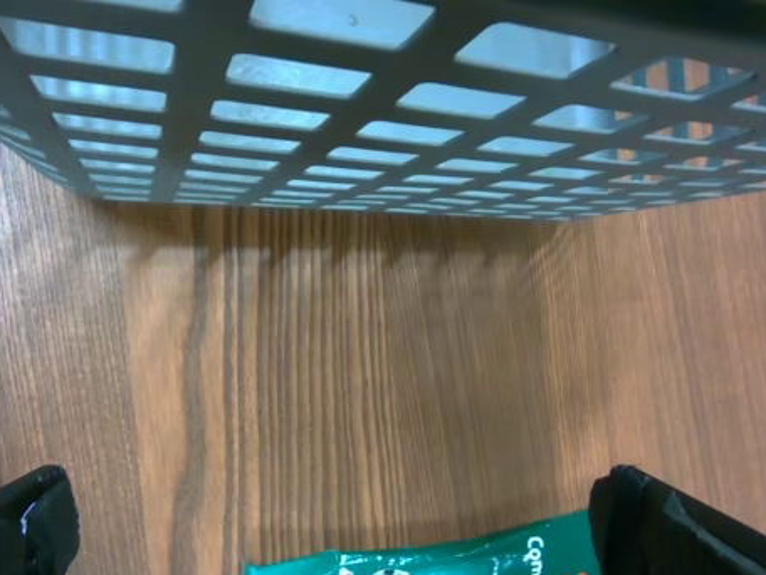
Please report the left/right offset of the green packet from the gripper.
12.0 cm to the right
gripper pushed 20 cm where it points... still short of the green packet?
nope
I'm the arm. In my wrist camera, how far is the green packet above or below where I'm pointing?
22.9 cm down
